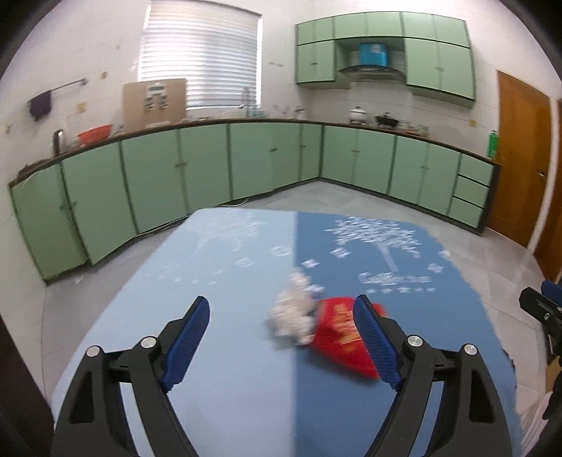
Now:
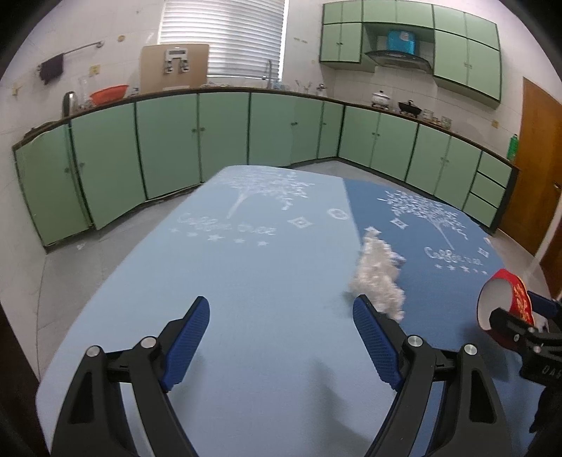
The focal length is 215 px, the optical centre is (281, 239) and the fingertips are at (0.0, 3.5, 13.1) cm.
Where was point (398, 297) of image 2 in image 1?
[302, 324]
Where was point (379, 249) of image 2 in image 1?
[294, 285]
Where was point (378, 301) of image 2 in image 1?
[282, 328]
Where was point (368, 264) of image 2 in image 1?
[281, 298]
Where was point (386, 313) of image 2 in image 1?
[291, 337]
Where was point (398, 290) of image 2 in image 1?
[303, 318]
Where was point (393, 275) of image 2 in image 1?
[306, 305]
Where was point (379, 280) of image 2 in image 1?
[283, 312]
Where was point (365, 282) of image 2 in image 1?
[274, 313]
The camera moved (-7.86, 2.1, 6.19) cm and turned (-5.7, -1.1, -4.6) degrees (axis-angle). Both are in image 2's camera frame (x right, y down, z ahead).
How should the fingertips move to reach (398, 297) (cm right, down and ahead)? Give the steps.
In image 1: (302, 324)
Lens distortion: too large to triangulate
Depth by eye ≈ 15.4 cm
Right of the camera ≈ 9.6 cm
Down from the camera ≈ 4.8 cm
From the fingertips = (right, down, depth) − fingertips = (9.6, 4.8, 15.4) − (0.0, 3.5, 13.1) = (9.6, 1.3, 2.3) cm
Would closing now pinch that exact spot? no
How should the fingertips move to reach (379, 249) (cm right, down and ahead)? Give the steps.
In image 1: (294, 285)
Lens distortion: too large to triangulate
Depth by eye ≈ 18.9 cm
Right of the camera ≈ 9.3 cm
Down from the camera ≈ 1.0 cm
From the fingertips = (right, down, depth) − fingertips = (9.3, 1.0, 18.9) − (0.0, 3.5, 13.1) = (9.3, -2.5, 5.8) cm
Would closing now pinch that exact spot? no
